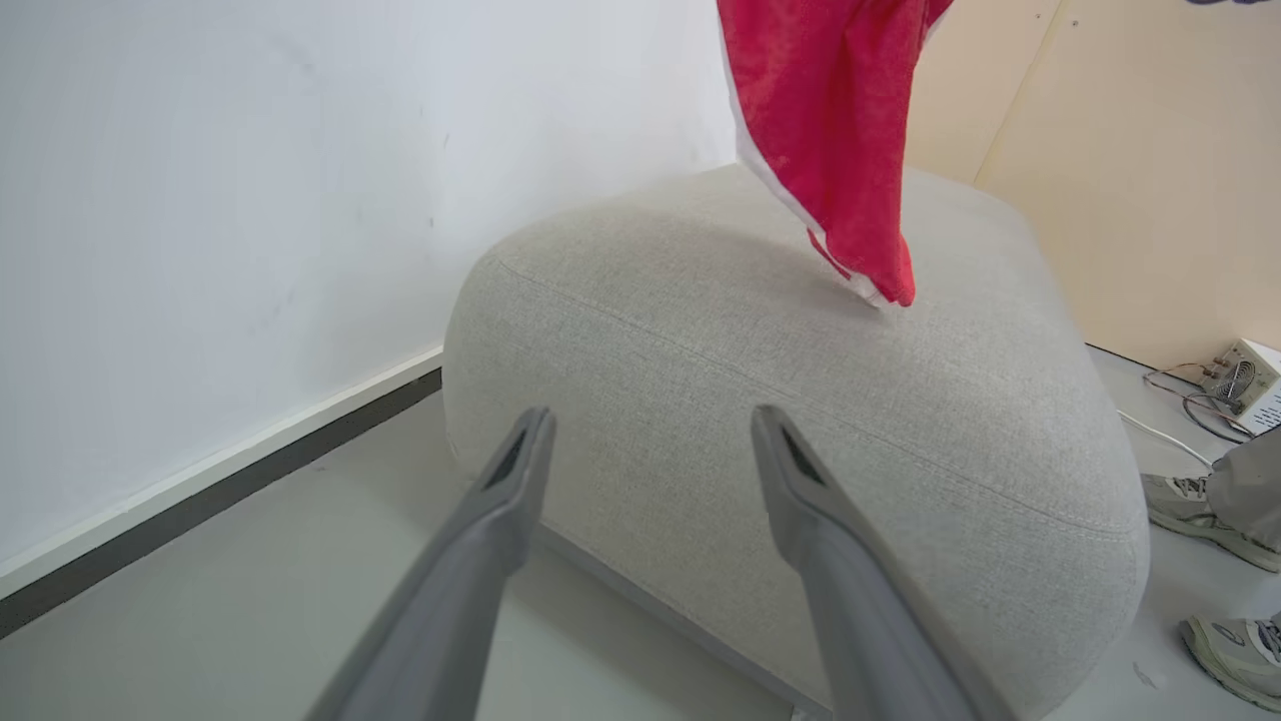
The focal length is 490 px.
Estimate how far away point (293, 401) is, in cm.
54.4
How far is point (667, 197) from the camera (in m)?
0.50
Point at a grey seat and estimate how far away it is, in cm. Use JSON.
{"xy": [801, 400], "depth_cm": 31.5}
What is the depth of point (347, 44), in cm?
43.3
